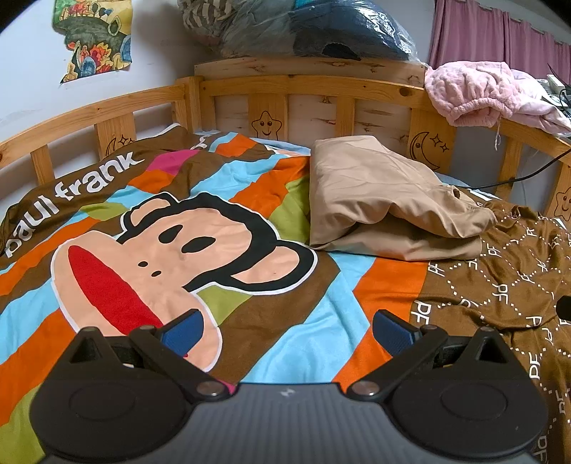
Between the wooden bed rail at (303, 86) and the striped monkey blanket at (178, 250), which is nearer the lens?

striped monkey blanket

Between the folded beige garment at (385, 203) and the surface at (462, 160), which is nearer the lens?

folded beige garment at (385, 203)

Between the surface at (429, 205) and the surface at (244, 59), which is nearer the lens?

surface at (429, 205)

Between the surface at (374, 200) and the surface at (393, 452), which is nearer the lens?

surface at (393, 452)

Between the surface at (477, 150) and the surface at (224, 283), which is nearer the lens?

surface at (224, 283)

